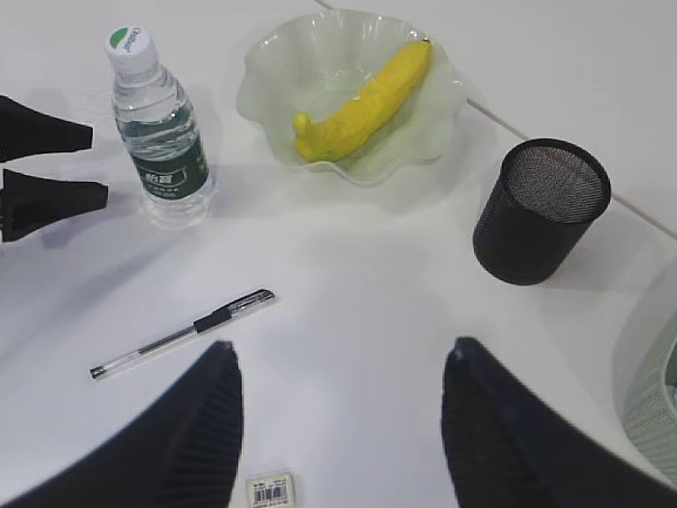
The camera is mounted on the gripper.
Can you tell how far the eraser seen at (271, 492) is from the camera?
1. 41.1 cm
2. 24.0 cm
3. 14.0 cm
1
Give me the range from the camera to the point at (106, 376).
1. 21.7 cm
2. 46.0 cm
2
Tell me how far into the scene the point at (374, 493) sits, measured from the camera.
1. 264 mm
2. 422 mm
2
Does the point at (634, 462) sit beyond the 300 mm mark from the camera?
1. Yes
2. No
1
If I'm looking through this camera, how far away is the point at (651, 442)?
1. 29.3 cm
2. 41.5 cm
2
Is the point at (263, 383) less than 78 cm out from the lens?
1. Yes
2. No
1
